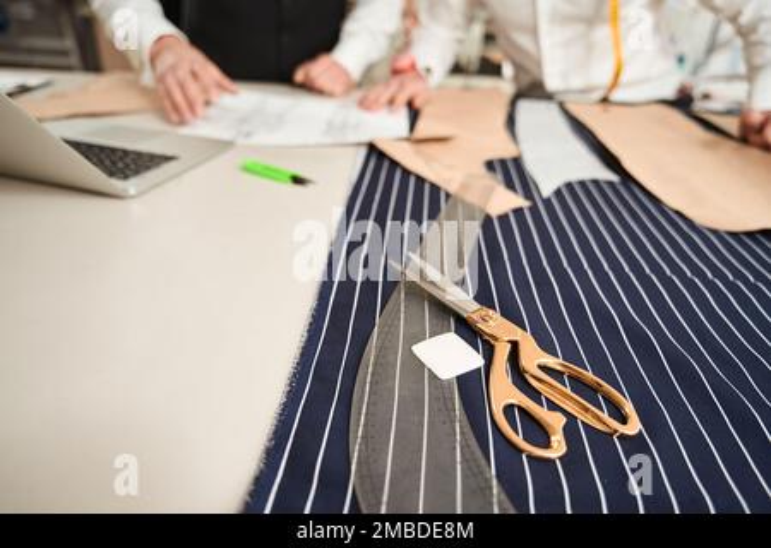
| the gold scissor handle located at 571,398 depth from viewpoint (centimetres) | 48.5 |
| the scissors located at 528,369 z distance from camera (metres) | 0.507 |
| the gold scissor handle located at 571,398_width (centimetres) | 3.6 |
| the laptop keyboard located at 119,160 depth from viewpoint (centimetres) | 87.3 |
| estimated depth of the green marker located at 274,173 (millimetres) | 873 |
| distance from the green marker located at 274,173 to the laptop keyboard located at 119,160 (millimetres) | 231 |
